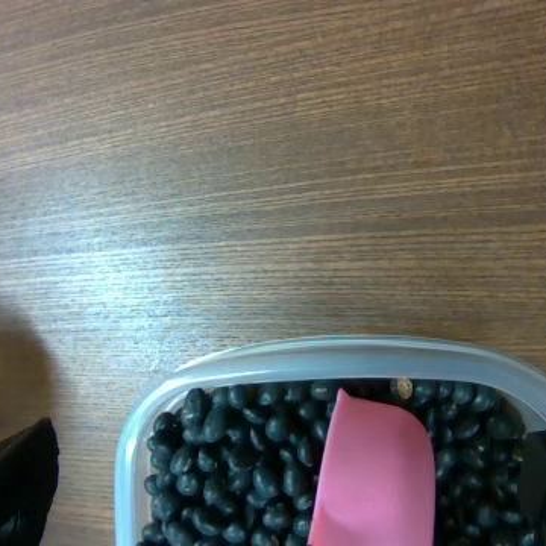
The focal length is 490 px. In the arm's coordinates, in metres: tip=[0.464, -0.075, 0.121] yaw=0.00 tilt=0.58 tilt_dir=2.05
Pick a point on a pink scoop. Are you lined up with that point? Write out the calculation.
Pink scoop: pixel (378, 478)
Going straight down, the gripper lands at: (360, 393)
Offset right in the picture ≈ 0.008 m
Offset up in the picture ≈ -0.022 m
Picture right, in the arm's axes = (cos(yaw), sin(yaw)) = (cos(0.00), sin(0.00)) = (1.000, 0.000)
Picture up, in the arm's axes = (-sin(yaw), cos(yaw)) = (0.000, 1.000)
Move = offset right * picture right + offset up * picture up = 0.008 * (1.000, 0.000) + (-0.022) * (0.000, 1.000) = (0.008, -0.022) m
Goal = tip + move = (0.464, -0.075) + (0.008, -0.022) = (0.472, -0.097) m
Length of the move = sqrt(0.008^2 + (-0.022)^2) = 0.023 m
Lined up (within 0.02 m)? 0.023 >= 0.02, so no
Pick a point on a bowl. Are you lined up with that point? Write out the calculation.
Bowl: pixel (337, 357)
Going straight down, the gripper lands at: (360, 393)
Offset right in the picture ≈ -0.006 m
Offset up in the picture ≈ 0.013 m
Picture right, in the arm's axes = (cos(yaw), sin(yaw)) = (cos(0.00), sin(0.00)) = (1.000, 0.000)
Picture up, in the arm's axes = (-sin(yaw), cos(yaw)) = (0.000, 1.000)
Move = offset right * picture right + offset up * picture up = -0.006 * (1.000, 0.000) + 0.013 * (0.000, 1.000) = (-0.006, 0.013) m
Goal = tip + move = (0.464, -0.075) + (-0.006, 0.013) = (0.458, -0.062) m
Length of the move = sqrt((-0.006)^2 + 0.013^2) = 0.014 m
Lined up (within 0.02 m)? 0.014 < 0.02, so yes
